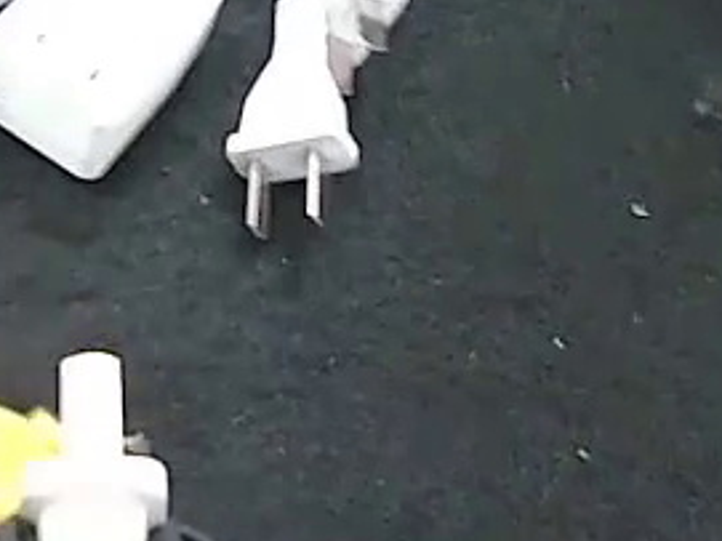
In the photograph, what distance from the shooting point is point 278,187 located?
25.0 centimetres

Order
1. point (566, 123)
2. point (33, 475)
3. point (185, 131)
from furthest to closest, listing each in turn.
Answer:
point (566, 123)
point (185, 131)
point (33, 475)

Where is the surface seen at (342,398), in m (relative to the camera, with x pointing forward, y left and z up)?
(0.234, 0.003, -0.025)

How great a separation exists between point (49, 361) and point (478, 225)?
0.097m

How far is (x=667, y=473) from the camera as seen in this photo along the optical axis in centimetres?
25.3

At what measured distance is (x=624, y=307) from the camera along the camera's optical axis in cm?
26.7

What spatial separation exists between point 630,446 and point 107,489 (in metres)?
0.155

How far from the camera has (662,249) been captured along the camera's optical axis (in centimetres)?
27.8

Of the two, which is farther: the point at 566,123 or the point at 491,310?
the point at 566,123

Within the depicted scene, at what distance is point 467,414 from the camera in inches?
9.55

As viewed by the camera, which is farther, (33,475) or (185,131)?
(185,131)

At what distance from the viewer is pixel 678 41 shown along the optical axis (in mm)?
308

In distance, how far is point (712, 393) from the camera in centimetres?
26.6

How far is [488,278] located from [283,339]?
48mm

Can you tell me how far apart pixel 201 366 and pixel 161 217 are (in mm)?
32

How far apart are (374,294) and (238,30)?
0.065 metres

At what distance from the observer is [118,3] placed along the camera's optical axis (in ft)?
0.756

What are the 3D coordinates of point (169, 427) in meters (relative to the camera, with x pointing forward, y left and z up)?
(0.220, 0.035, -0.029)

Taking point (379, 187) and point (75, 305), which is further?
point (379, 187)

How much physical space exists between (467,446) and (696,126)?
104 millimetres

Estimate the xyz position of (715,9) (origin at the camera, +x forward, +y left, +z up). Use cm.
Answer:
(31.7, -8.4, 6.2)

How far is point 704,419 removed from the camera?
0.262 meters

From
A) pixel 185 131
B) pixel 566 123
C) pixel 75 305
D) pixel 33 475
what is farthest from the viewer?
pixel 566 123
